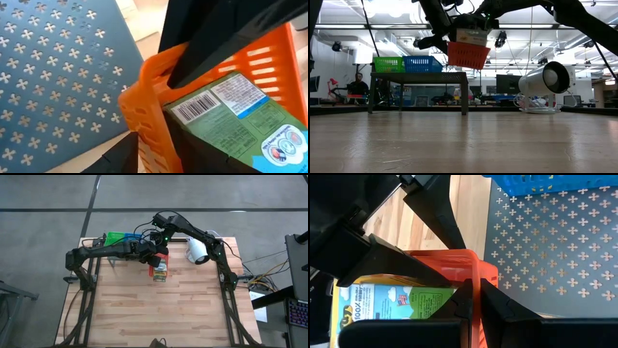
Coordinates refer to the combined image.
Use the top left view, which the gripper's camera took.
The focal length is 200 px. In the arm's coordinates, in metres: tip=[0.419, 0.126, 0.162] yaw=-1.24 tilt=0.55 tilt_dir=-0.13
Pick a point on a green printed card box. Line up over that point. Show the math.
Green printed card box: pixel (238, 130)
Going straight down, the gripper lands at: (160, 138)
Error right in the image ~ 0.041 m
Error up in the image ~ 0.005 m
Image right, in the arm's axes = (cos(yaw), sin(yaw)) = (cos(-1.24), sin(-1.24)) = (0.325, -0.946)
Image up, in the arm's axes = (-sin(yaw), cos(yaw)) = (0.946, 0.325)
Move = error right * image right + error up * image up = 0.041 * (0.325, -0.946) + 0.005 * (0.946, 0.325) = (0.018, -0.037) m
Target = tip + move = (0.419, 0.126) + (0.018, -0.037) = (0.437, 0.089) m
Length of the move = sqrt(0.018**2 + (-0.037)**2) = 0.041 m
Lined up before the move (within 0.02 m)? 0.041 >= 0.02, so no
